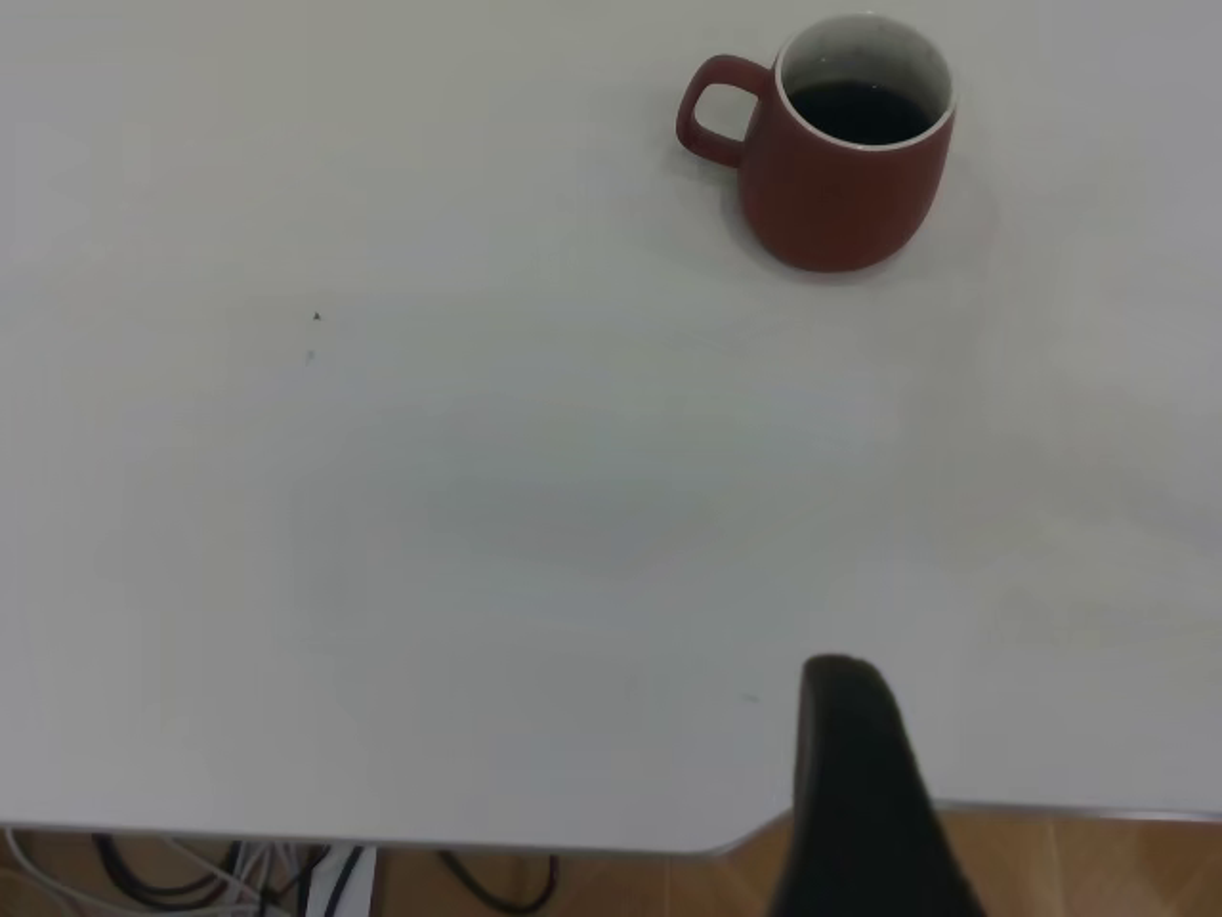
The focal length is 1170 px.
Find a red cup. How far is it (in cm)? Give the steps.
Location: (841, 182)
Edge pixels: (793, 40), (866, 265)
Apparent size = √((866 - 793)² + (265 - 40)²) = 237 px
True size ≈ 10.6 cm
Distance from the camera = focal length · true size / apparent size = 1170 · 10.6 / 237 = 52.3 cm
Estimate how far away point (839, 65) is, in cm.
52.9
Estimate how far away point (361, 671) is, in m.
0.478
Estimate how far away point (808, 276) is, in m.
0.571
